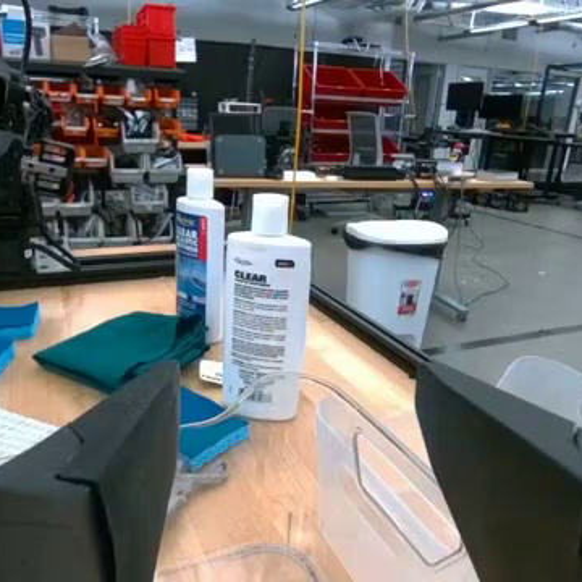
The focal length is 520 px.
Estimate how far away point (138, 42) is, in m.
2.17
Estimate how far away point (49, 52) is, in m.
2.08
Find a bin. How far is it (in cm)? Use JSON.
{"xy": [395, 248], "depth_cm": 214.5}
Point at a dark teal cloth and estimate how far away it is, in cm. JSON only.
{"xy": [104, 356], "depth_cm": 47.6}
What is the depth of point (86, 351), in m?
0.48
